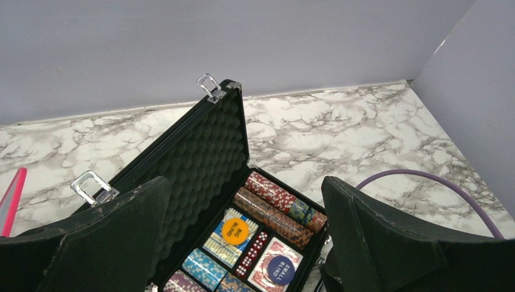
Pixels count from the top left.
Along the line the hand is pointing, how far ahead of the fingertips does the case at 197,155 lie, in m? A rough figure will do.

Close to 0.17 m.

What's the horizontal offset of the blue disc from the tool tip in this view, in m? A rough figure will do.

That's 0.04 m to the right.

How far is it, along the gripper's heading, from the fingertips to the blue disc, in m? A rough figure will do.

The blue disc is 0.05 m ahead.

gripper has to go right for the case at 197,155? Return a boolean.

false

